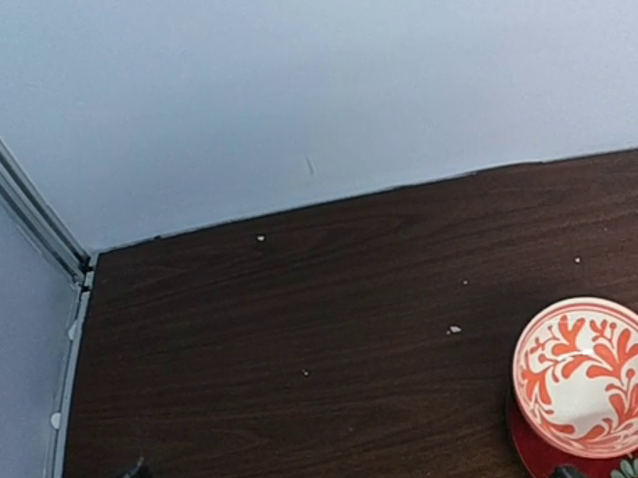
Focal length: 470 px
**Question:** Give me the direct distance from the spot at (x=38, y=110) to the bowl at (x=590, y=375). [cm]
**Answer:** 53.0

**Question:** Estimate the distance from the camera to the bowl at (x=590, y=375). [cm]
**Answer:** 29.3

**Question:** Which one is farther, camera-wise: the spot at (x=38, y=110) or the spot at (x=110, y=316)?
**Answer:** spot at (x=110, y=316)

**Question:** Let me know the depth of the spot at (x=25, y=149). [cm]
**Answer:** 41.6

